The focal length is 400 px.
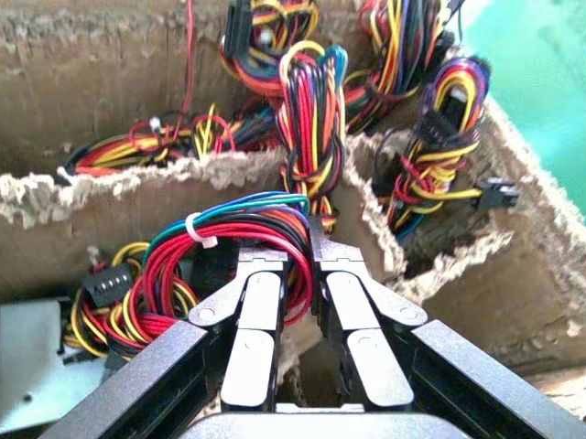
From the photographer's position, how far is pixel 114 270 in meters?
0.196

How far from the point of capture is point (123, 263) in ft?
0.654

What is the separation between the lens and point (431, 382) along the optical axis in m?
0.091

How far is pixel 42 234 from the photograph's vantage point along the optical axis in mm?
168

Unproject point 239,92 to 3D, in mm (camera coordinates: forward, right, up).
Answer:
(264, -36, 84)

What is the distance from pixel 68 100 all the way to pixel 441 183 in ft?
0.699

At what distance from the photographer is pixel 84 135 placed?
0.800ft

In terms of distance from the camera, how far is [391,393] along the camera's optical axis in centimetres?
7.5

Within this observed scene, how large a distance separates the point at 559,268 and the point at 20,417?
0.273m

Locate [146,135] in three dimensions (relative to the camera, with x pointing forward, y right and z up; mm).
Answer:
(227, -85, 48)

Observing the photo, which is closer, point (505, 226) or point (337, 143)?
point (337, 143)

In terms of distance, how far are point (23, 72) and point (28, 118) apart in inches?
1.22

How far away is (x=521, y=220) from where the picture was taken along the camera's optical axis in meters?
0.214

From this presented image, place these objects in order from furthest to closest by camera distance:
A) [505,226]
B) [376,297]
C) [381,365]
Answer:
[505,226] > [376,297] > [381,365]

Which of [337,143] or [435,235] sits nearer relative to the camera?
[337,143]

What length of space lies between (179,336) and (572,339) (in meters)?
0.202

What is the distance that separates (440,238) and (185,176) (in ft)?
0.543

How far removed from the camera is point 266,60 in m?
0.205

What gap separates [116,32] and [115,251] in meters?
0.113

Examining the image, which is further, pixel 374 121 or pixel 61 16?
pixel 374 121

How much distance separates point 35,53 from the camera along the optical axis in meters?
0.189

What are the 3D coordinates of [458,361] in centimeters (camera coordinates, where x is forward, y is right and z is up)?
(8.4, 3.4, -2.9)

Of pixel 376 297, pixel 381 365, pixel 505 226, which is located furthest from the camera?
pixel 505 226
